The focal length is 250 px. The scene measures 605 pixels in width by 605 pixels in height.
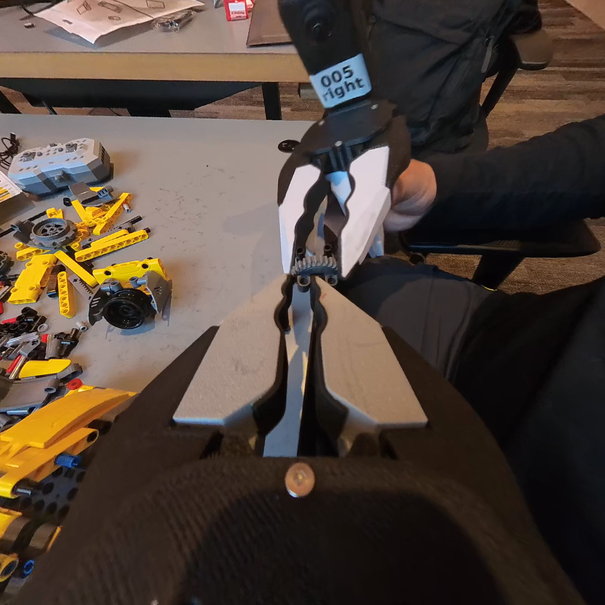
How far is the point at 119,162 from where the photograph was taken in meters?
0.366

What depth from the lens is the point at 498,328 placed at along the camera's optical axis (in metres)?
0.271

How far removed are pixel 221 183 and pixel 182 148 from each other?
0.113 meters

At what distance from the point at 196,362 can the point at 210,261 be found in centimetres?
20.7

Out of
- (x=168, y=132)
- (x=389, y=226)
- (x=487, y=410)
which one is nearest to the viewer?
(x=487, y=410)

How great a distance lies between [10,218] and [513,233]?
622 mm

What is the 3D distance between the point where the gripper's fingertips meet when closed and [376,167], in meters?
0.088

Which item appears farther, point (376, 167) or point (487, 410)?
point (487, 410)

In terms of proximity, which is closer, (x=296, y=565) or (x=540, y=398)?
(x=296, y=565)

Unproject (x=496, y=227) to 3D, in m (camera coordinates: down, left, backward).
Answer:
(-0.091, -0.236, -0.309)

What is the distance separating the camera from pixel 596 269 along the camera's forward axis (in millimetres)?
1048

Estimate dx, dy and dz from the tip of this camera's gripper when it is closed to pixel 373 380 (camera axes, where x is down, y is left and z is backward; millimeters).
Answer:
(38, -21, 78)

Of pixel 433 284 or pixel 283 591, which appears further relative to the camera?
pixel 433 284

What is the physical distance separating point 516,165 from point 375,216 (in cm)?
22.6

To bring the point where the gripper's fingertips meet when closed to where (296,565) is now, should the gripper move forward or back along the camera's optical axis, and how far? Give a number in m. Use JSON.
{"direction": "back", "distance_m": 0.112}

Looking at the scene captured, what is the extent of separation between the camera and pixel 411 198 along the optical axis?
236 mm

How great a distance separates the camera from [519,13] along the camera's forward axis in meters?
0.658

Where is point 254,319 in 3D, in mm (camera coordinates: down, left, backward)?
(7, 19, -98)

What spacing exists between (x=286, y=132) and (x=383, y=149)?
0.941 feet

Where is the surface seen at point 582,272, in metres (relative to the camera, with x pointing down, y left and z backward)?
(-0.124, -1.150, -1.043)

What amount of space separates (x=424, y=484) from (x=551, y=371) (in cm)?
20.2

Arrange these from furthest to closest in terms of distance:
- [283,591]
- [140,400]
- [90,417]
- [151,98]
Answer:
[151,98] > [90,417] > [140,400] > [283,591]

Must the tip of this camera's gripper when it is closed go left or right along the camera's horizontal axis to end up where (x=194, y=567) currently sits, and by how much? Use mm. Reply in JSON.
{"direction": "left", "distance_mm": 17}

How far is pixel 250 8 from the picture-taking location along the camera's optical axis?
424 mm

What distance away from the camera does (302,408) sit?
7.51 inches

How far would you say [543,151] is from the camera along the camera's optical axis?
25.9 centimetres

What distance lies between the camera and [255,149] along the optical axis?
37.2 centimetres
